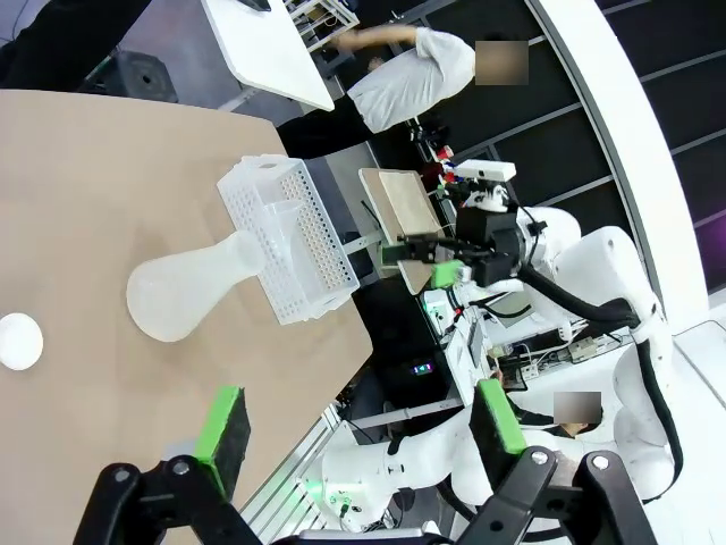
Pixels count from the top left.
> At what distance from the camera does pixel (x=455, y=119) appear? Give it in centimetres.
approx. 443.8 cm
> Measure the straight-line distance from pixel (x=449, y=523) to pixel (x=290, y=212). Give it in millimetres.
approx. 3171 mm
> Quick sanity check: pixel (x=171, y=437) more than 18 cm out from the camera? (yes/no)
yes
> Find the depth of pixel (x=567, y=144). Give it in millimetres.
approx. 4112 mm
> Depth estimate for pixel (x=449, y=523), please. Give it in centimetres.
approx. 296.0 cm
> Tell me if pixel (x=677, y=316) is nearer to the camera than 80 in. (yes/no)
no
